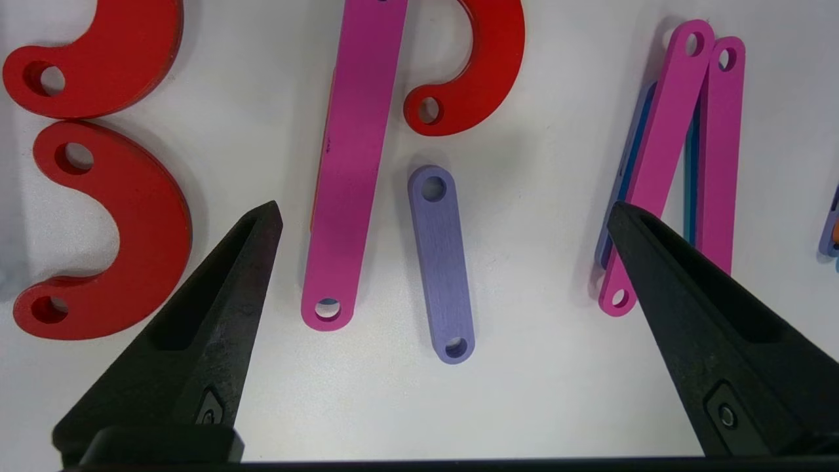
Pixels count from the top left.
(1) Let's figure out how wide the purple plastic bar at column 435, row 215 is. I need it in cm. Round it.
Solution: About 2 centimeters
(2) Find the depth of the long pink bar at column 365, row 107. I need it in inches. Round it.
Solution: About 6 inches
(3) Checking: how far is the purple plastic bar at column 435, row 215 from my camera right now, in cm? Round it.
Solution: About 16 centimeters
